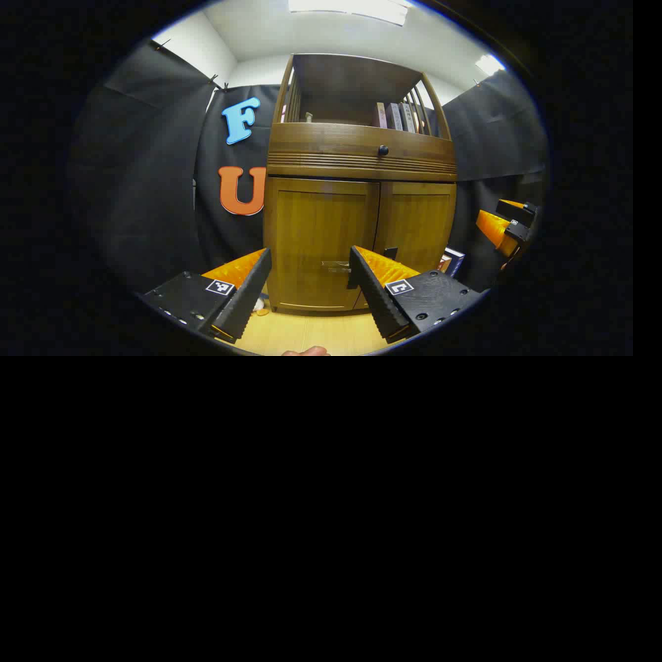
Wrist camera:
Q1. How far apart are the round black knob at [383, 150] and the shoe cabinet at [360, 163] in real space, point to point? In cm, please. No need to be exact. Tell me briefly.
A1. 6 cm or so.

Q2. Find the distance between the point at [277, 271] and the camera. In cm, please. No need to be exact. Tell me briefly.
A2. Maybe 32 cm.

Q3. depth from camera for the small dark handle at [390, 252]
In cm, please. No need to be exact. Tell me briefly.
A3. 32 cm, roughly.

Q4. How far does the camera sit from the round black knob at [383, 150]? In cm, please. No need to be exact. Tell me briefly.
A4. 33 cm or so.

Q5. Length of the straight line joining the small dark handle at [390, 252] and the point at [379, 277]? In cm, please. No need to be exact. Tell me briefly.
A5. Straight line: 31 cm.

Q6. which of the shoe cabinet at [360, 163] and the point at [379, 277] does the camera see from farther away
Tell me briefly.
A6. The shoe cabinet at [360, 163], it's more distant.

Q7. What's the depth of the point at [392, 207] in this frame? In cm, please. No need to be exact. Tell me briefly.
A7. 33 cm or so.

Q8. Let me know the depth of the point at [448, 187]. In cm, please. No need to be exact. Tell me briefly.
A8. Somewhere near 33 cm.

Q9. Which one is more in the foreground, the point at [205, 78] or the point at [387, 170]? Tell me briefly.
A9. Should be the point at [387, 170].

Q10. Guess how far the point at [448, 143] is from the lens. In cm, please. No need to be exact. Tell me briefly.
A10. The point at [448, 143] sits about 34 cm away.

